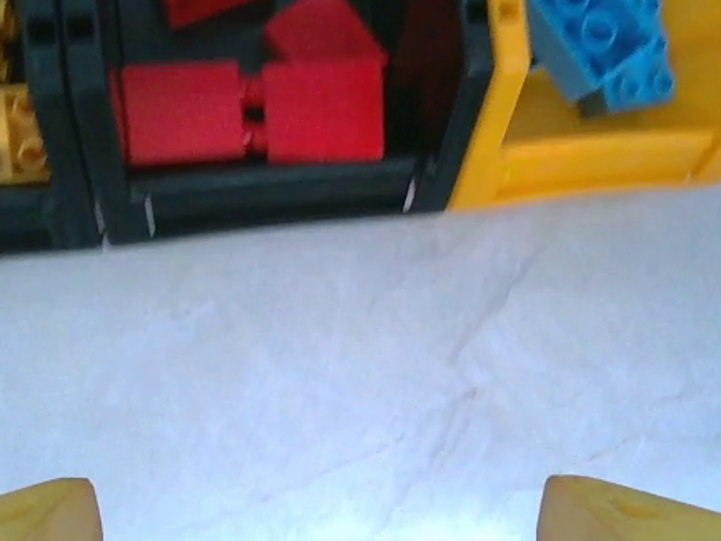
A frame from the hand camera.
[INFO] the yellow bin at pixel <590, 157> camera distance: 24 cm
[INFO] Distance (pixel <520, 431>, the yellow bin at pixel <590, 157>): 12 cm
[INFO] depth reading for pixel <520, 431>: 29 cm
